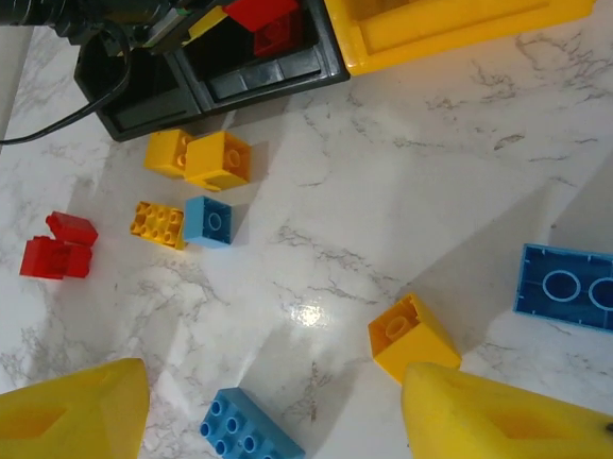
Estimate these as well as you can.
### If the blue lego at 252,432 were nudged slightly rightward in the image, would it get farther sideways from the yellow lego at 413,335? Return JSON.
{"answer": "no"}

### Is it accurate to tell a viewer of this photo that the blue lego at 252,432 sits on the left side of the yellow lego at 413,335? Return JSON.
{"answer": "yes"}

